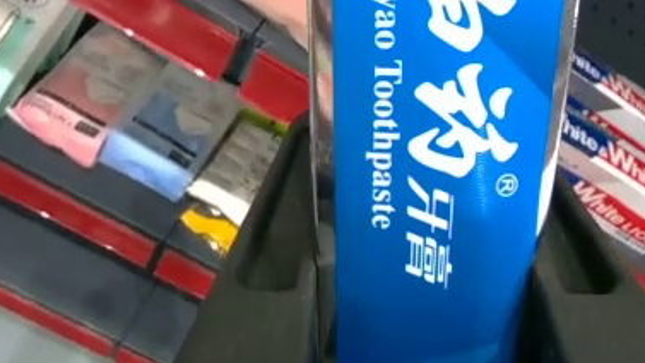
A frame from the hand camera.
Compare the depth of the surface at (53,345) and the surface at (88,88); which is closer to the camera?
surface at (88,88)
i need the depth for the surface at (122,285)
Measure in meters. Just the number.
1.081
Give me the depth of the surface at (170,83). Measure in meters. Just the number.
0.807
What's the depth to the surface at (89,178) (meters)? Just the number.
0.745
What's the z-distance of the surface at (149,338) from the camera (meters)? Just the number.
1.069
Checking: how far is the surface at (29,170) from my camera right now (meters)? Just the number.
0.727
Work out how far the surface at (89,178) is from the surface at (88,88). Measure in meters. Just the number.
0.122
